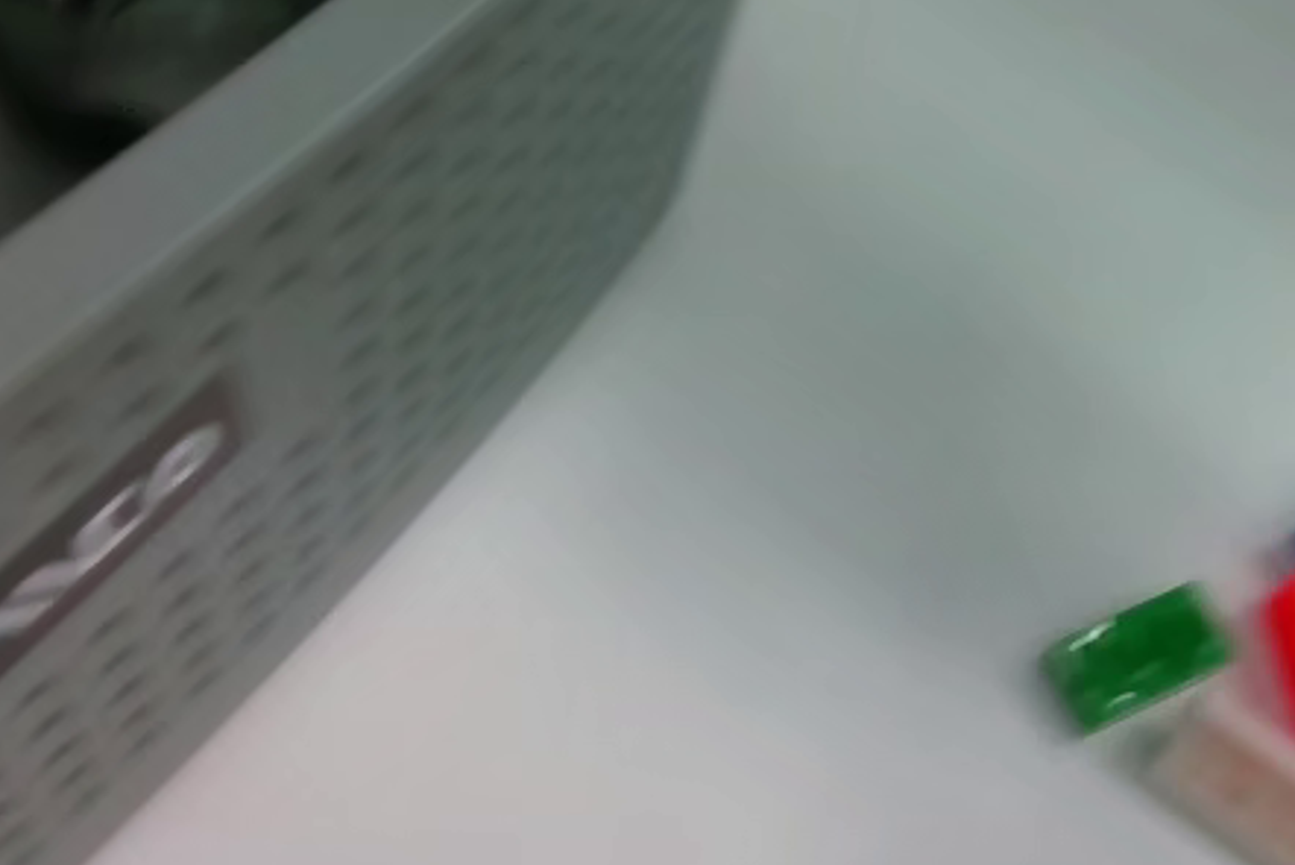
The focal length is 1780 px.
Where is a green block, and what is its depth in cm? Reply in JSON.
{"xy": [1114, 667], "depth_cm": 30.9}
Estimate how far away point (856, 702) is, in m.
0.302
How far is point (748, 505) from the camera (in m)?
0.318
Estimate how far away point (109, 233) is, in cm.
15.1
